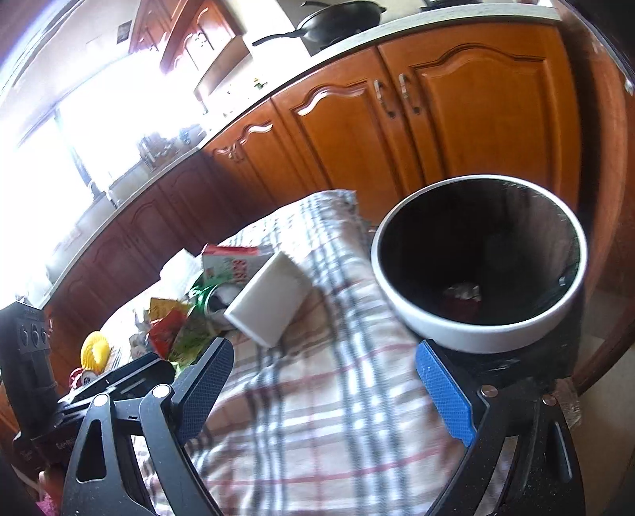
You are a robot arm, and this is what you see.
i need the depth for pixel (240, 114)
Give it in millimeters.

Pixel (240, 114) sits about 834 millimeters away.

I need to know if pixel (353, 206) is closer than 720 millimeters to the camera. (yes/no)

yes

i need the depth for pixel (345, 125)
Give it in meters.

About 0.64 meters.

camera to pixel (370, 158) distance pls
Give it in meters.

Somewhere near 0.68 meters.

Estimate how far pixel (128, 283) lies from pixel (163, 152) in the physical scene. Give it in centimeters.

roughly 100 centimeters

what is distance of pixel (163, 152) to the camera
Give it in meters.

Around 1.40 meters.

